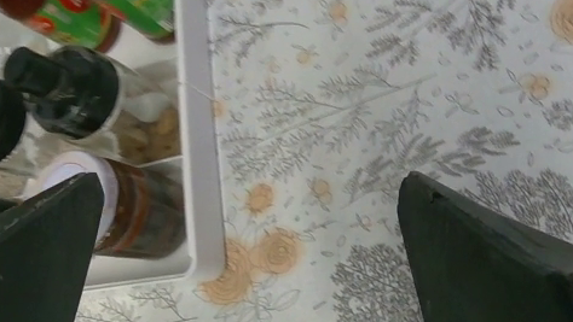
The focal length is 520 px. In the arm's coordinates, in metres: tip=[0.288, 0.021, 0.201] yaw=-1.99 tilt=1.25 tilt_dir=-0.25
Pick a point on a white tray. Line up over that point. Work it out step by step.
White tray: at (190, 169)
Going straight down, the gripper lands at: (397, 242)
Offset right in the picture ≈ -0.124 m
Offset up in the picture ≈ 0.050 m
Picture right, in the arm's axes = (cos(yaw), sin(yaw)) = (cos(-1.99), sin(-1.99)) = (-0.407, -0.913)
Picture up, in the arm's axes = (-sin(yaw), cos(yaw)) = (0.913, -0.407)
Move = offset right × picture right + offset up × picture up = -0.124 × (-0.407, -0.913) + 0.050 × (0.913, -0.407) = (0.096, 0.093) m
Target = tip + move = (0.288, 0.021) + (0.096, 0.093) = (0.384, 0.114) m
Length of the move = √(0.096² + 0.093²) = 0.134 m
Lined up before the move (within 0.02 m)? 0.134 ≥ 0.02, so no
